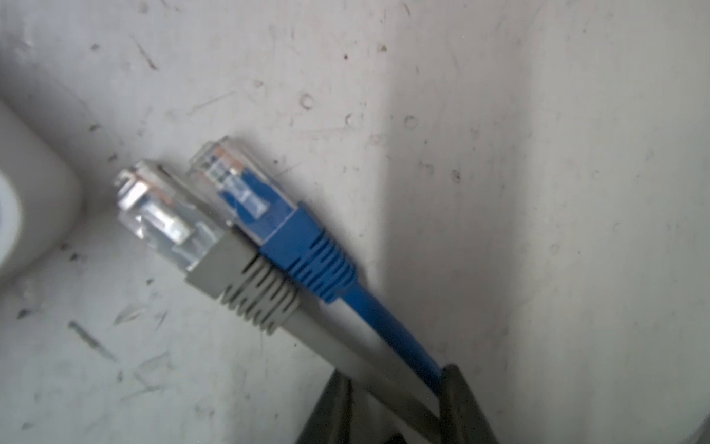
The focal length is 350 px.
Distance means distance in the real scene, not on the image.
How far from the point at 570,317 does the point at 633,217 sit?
4.8 cm

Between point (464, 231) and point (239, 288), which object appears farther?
point (464, 231)

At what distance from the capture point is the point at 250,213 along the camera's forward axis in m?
0.080

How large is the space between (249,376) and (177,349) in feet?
0.059

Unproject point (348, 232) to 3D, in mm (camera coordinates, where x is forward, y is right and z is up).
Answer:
(96, -1, -2)

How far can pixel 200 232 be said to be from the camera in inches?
3.15

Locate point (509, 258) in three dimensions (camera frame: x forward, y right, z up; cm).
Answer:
(11.5, 5.3, -1.1)

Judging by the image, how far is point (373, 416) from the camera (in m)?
0.108

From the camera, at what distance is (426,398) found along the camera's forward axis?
11.3 cm

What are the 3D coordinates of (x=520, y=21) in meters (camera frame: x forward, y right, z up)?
(0.100, 0.053, 0.060)

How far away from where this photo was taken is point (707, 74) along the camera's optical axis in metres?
0.132

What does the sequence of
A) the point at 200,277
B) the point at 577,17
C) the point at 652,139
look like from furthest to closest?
the point at 652,139 > the point at 577,17 > the point at 200,277

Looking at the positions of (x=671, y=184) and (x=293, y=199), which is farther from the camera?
(x=671, y=184)

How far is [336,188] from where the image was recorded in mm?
93

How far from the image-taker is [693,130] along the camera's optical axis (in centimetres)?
13.5

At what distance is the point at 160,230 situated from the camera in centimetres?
8.0

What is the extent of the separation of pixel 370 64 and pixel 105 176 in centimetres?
6.4

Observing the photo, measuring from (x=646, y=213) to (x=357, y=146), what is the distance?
13.0cm

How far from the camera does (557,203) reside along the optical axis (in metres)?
0.117

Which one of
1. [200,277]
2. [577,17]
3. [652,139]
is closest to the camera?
[200,277]

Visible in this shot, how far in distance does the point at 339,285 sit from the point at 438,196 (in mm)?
39

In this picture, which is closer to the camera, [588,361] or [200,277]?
[200,277]

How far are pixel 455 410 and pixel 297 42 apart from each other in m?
0.088
